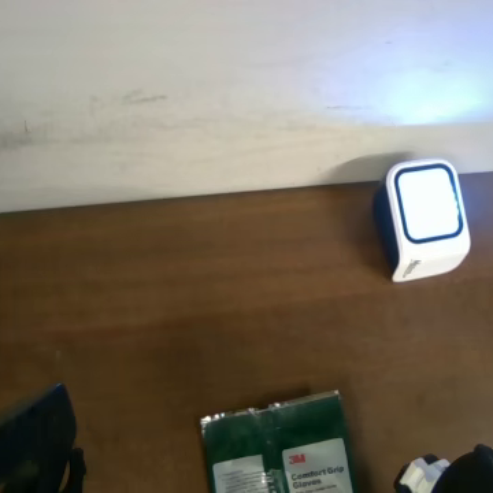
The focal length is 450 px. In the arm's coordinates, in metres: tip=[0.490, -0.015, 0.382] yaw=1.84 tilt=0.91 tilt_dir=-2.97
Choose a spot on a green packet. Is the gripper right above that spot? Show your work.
Green packet: pixel (277, 447)
Spot straight below the gripper: (248, 448)
Offset right in the picture ≈ 0.027 m
Offset up in the picture ≈ 0.002 m
Picture right, in the arm's axes = (cos(yaw), sin(yaw)) = (cos(1.84), sin(1.84)) = (-0.266, 0.964)
Picture up, in the arm's axes = (-sin(yaw), cos(yaw)) = (-0.964, -0.266)
Move = offset right × picture right + offset up × picture up = 0.027 × (-0.266, 0.964) + 0.002 × (-0.964, -0.266) = (-0.009, 0.025) m
Target = tip + move = (0.490, -0.015) + (-0.009, 0.025) = (0.481, 0.010) m
Distance to move = √((-0.009)² + 0.025²) = 0.027 m
Lined up (within 0.02 m)? 0.027 ≥ 0.02, so no
